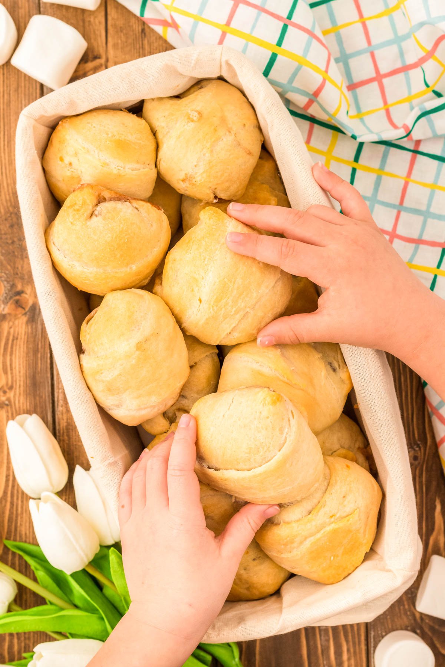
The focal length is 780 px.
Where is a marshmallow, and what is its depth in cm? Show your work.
Location: (49, 50)
Endpoints: (45, 85), (53, 16)
Apparent size = sqrt((53 - 45)^2 + (85 - 16)^2) = 69 px
Physical size: about 4.3 cm
Distance = focal length * physical size / apparent size = 780 * 4.3 / 69 = 48.6 cm
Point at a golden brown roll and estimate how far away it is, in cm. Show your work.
Location: (221, 283)
Endpoints: (183, 236), (257, 331)
Apparent size = sqrt((257 - 183)^2 + (331 - 236)^2) = 120 px
Physical size: about 6.5 cm
Distance = focal length * physical size / apparent size = 780 * 6.5 / 120 = 42.2 cm
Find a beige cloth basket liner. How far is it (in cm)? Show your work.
Location: (120, 438)
Endpoints: (92, 78), (356, 618)
Apparent size = sqrt((356 - 92)^2 + (618 - 78)^2) = 601 px
Physical size: about 33.7 cm
Distance = focal length * physical size / apparent size = 780 * 33.7 / 601 = 43.7 cm
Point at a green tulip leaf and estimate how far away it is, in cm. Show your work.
Location: (69, 584)
Endpoints: (5, 540), (119, 619)
Apparent size = sqrt((119 - 5)^2 + (619 - 540)^2) = 139 px
Physical size: about 8.9 cm
Distance = focal length * physical size / apparent size = 780 * 8.9 / 139 = 49.9 cm
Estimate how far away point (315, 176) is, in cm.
43.9
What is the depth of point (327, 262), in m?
0.422
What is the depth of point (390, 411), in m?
0.439
